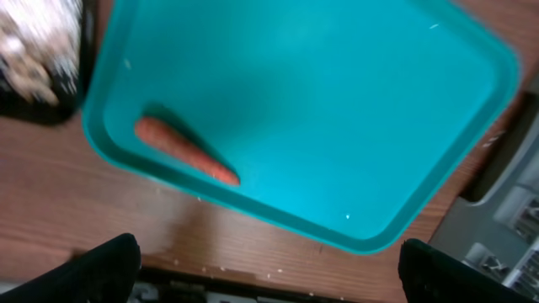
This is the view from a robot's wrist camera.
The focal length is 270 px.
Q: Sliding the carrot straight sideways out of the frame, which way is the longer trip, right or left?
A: right
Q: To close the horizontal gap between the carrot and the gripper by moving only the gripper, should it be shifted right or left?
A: left
